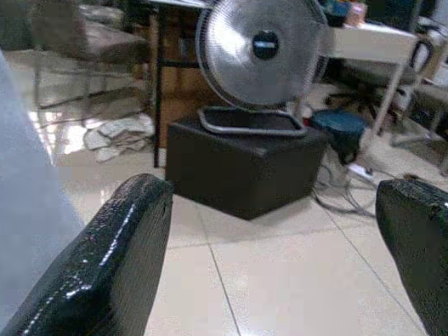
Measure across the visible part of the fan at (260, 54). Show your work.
Actual size ≈ 39.9 cm
Edges: (197, 54), (319, 54)
Size in the image = 319 - 197 = 122 px
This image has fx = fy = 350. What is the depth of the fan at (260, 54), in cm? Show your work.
Distance from the camera = focal length × actual size / size in the image = 350 × 39.9 / 122 = 114.5 cm
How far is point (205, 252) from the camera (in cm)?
109.6
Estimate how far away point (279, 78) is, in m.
1.150
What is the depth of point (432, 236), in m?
0.075
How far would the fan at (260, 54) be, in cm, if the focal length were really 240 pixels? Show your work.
Distance from the camera = focal length × actual size / size in the image = 240 × 39.9 / 122 = 78.5 cm
